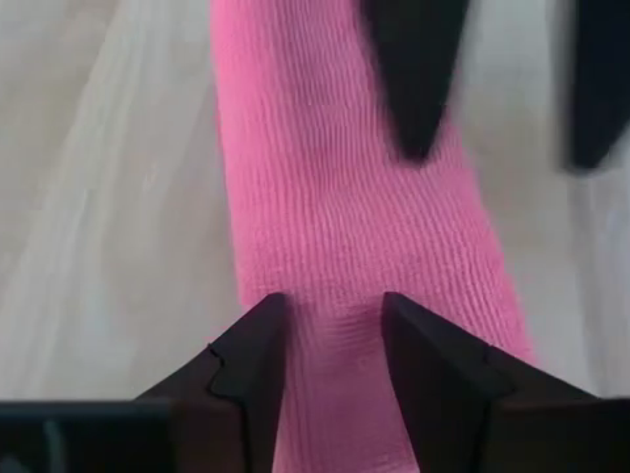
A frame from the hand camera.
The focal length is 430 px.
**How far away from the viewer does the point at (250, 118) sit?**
152 mm

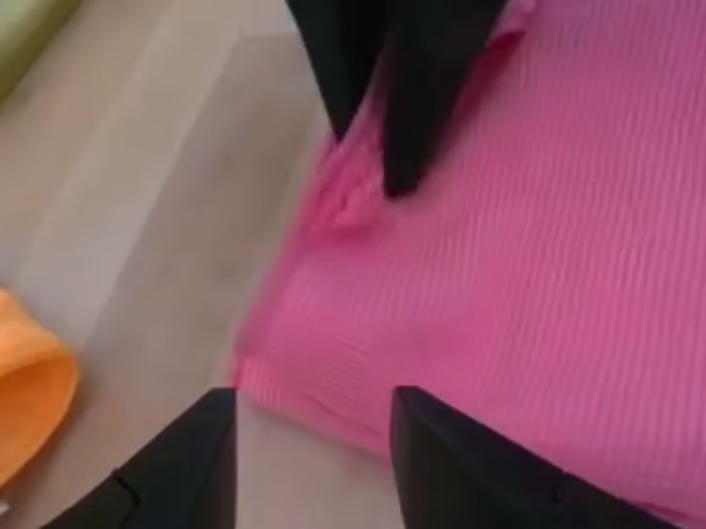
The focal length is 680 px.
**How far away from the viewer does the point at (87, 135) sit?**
265 mm

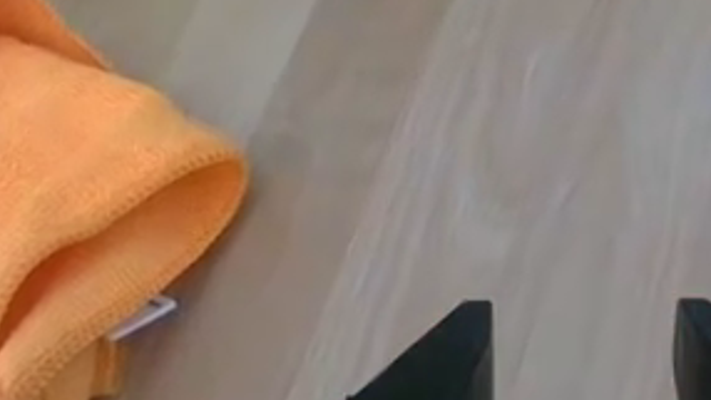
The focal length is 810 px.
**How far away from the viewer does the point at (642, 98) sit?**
215 mm

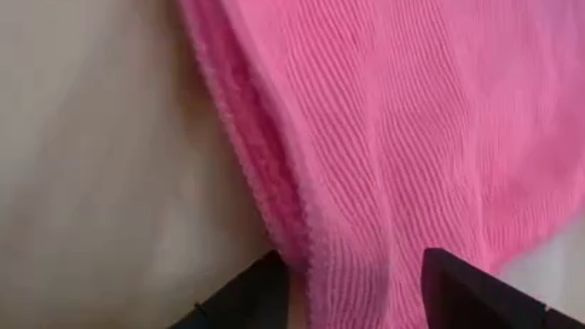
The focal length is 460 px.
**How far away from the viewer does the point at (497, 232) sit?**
154 mm

